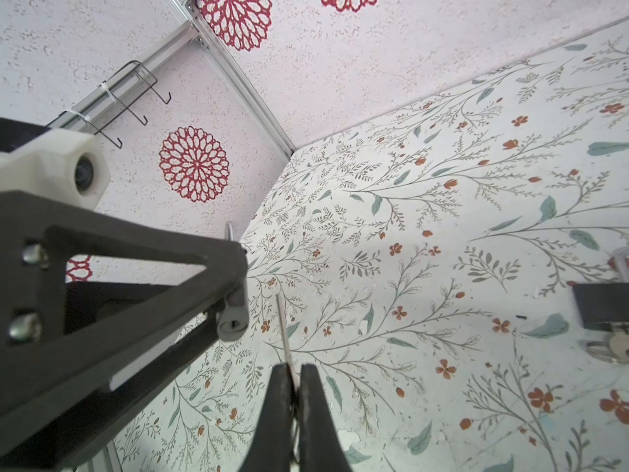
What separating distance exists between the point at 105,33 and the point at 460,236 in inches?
27.85

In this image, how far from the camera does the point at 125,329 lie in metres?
0.07

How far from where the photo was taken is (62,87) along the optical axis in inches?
17.22

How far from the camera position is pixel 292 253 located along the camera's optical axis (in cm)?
45.2

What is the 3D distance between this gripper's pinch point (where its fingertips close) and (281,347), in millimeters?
263

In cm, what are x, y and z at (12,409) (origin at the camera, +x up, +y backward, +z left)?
(-3.4, -5.2, 6.4)

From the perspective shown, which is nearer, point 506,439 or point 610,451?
point 610,451

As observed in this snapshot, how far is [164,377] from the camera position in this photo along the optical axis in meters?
0.10

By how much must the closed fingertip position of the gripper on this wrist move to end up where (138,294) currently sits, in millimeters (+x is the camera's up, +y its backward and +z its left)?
(23, -23, 74)

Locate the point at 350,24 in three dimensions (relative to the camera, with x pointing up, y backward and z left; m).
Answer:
(0.379, -0.504, -0.067)

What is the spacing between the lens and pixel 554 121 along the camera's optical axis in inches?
12.32

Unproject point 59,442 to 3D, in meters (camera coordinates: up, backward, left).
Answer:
(-0.064, -0.083, 0.085)

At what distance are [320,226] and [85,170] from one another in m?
0.35

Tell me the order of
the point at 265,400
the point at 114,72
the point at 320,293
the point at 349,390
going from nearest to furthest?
the point at 265,400 → the point at 349,390 → the point at 320,293 → the point at 114,72

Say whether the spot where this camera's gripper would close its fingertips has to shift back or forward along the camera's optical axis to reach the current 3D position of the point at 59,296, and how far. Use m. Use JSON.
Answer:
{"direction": "back", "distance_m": 0.019}

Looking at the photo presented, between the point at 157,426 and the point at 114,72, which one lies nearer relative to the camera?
the point at 157,426

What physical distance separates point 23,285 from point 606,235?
1.123 feet

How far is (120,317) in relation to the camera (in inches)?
2.87

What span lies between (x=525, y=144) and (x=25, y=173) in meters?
0.43

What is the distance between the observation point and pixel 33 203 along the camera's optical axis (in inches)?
3.01

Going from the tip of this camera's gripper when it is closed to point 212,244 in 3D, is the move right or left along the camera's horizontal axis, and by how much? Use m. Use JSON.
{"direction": "left", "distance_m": 0.033}

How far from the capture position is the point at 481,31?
0.44 metres

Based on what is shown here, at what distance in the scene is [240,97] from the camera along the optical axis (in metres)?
0.70

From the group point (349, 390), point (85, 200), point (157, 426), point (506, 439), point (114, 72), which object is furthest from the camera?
point (114, 72)

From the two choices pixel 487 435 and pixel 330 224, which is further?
pixel 330 224

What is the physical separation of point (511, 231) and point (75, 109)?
0.67 m

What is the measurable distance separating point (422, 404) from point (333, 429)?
193mm
